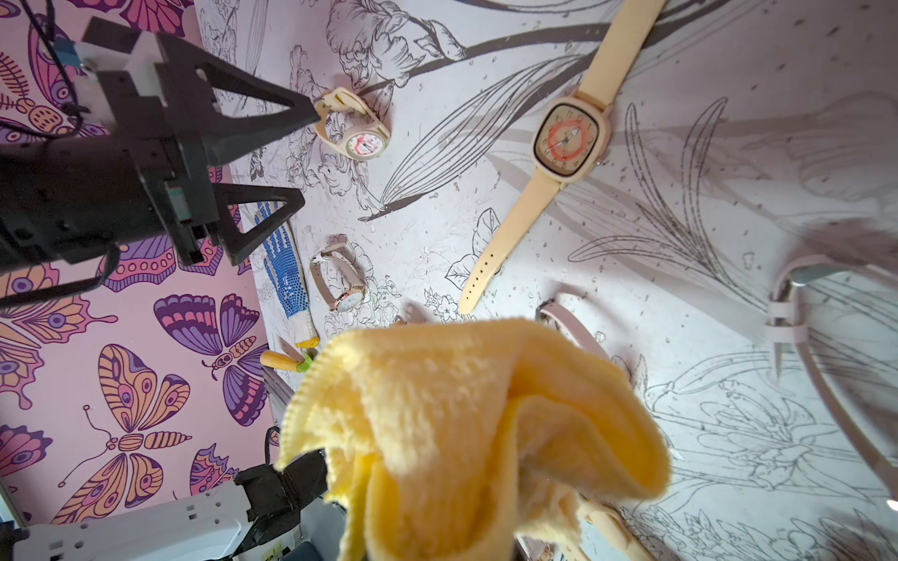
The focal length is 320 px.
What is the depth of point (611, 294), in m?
0.162
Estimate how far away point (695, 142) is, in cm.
12.6
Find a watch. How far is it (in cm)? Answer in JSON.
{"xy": [572, 135], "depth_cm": 15.0}
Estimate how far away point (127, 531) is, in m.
0.321
